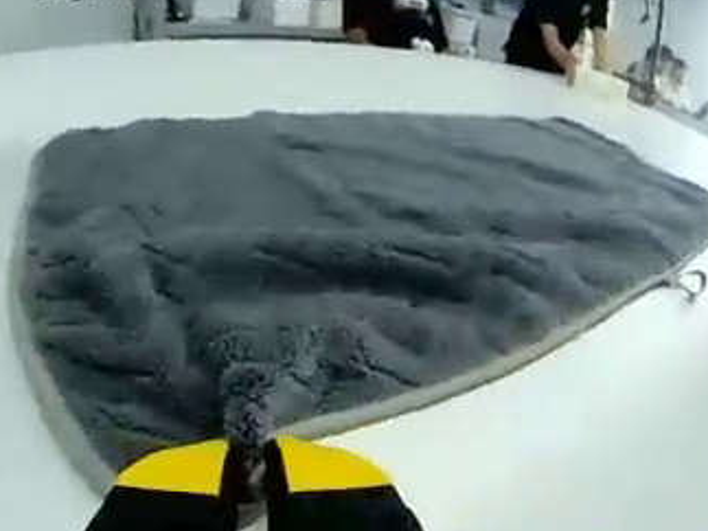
Comparing how far the point at (408, 16) and the grey towel near (351, 260) are from the camera, the nearer is the grey towel near (351, 260).
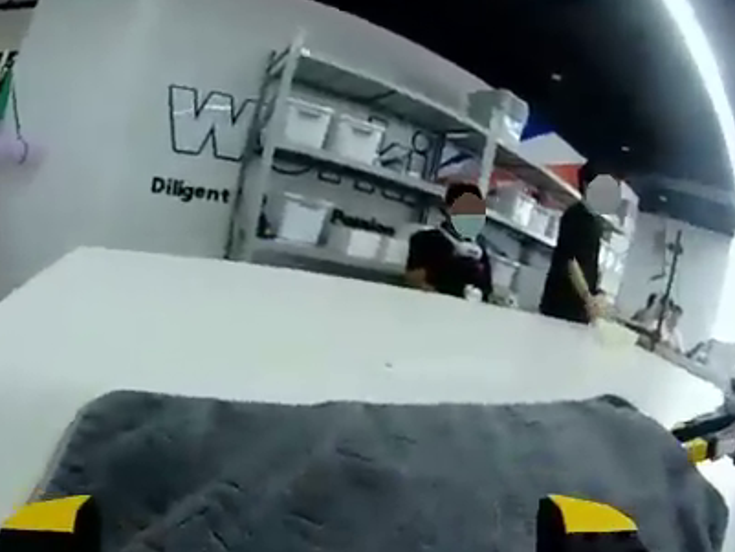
Comparing how far the point at (116, 158) and the grey towel near (349, 518) are from the camera, the nearer is the grey towel near (349, 518).
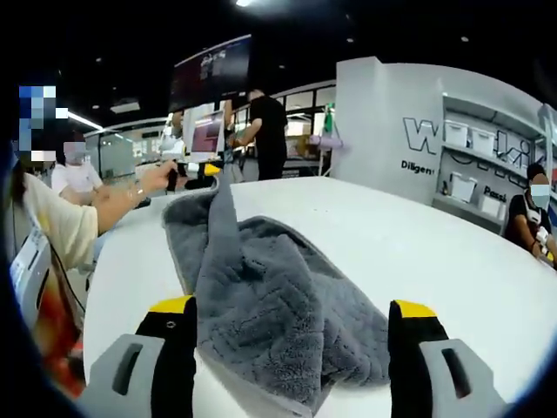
Comparing how far the screen near (206, 138) and the point at (423, 293) are from the camera, the nearer is the point at (423, 293).
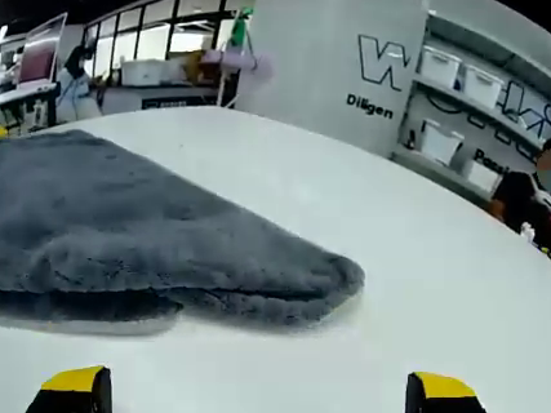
Comparing how far the point at (394, 56) and the point at (450, 205) are from the camera, the nearer is the point at (450, 205).
